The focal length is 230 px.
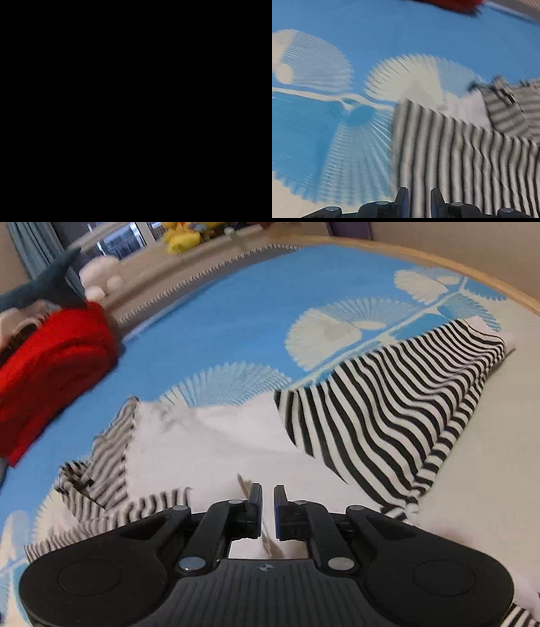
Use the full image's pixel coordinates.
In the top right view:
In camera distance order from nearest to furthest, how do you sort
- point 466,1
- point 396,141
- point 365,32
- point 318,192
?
point 318,192 < point 396,141 < point 365,32 < point 466,1

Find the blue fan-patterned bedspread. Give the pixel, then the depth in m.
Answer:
(365, 23), 0.499 m

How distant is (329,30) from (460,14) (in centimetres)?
39.7

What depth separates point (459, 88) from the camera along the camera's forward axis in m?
0.418

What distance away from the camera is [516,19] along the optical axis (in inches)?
30.19

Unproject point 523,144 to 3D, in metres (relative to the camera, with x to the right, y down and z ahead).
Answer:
(0.173, 0.049, 0.306)

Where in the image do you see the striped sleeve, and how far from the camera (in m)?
(489, 165), 0.291 m

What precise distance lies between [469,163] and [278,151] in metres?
0.254

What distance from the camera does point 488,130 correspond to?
12.51 inches

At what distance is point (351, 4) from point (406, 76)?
0.984ft

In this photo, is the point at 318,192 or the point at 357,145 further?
the point at 357,145

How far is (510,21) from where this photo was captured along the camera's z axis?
2.428 feet

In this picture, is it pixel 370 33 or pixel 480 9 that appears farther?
pixel 480 9

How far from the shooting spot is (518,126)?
32.7cm

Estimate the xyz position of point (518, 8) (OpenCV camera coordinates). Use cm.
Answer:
(47.5, -45.4, 85.6)

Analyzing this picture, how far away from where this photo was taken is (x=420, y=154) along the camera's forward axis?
0.283 metres

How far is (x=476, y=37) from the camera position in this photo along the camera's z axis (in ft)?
1.887

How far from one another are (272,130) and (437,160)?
9.02 inches

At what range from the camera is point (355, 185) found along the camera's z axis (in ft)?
0.855
